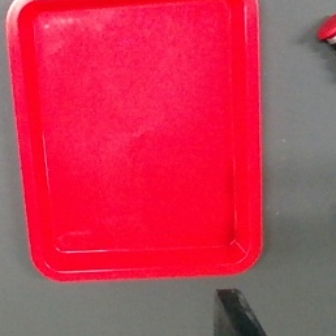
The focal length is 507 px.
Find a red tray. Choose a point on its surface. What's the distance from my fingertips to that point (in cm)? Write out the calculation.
Where the fingertips would meet: at (68, 324), depth ≈ 16.4 cm
Red tray: at (134, 128), depth ≈ 57.9 cm
Ahead = object depth − fingertip depth = 57.9 − 16.4 = 41.5 cm
Right of the fingertips ≈ 5.0 cm
Down from the fingertips ≈ -6.8 cm
Straight-line distance = √(ahead² + right² + down²) = √(41.5² + 5.0² + (-6.8)²) = 42.3 cm
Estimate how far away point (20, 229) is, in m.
0.61
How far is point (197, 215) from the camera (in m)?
0.59
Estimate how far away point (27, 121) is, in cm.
56.1
